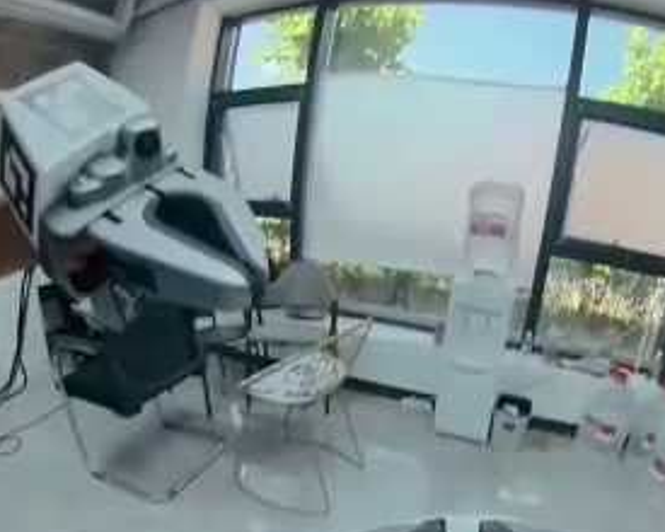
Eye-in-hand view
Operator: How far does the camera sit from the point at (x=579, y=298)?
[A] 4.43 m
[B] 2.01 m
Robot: [B] 2.01 m
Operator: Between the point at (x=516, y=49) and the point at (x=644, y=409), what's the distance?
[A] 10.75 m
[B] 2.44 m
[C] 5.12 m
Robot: [B] 2.44 m
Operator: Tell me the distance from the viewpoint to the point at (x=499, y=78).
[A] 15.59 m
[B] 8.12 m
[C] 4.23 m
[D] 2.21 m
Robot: [D] 2.21 m
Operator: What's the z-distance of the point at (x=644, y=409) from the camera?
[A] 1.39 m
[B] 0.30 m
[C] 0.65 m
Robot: [A] 1.39 m
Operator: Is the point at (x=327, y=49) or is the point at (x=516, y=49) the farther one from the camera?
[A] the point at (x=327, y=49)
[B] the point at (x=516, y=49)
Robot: [A] the point at (x=327, y=49)
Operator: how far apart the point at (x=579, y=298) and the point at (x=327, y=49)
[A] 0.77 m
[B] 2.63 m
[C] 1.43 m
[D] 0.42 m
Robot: [B] 2.63 m
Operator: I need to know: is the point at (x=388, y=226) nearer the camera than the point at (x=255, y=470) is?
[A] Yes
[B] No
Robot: [B] No
